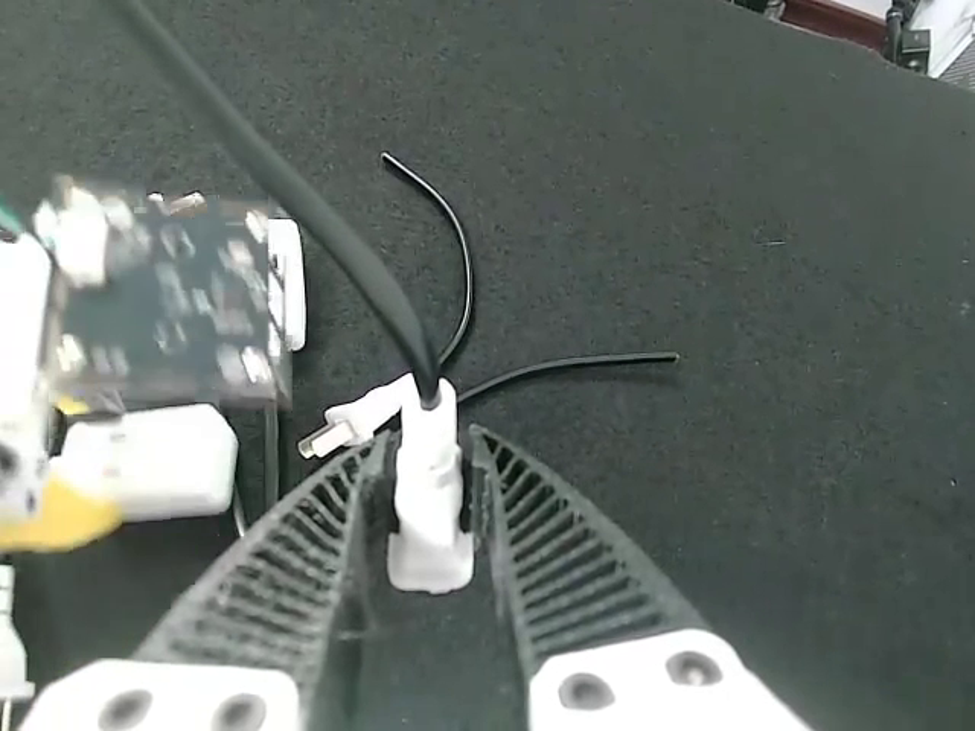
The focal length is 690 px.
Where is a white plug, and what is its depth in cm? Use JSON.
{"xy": [431, 556], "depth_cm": 12.9}
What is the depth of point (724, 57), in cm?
36.6
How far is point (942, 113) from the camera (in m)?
0.363
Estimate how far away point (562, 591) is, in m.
0.091
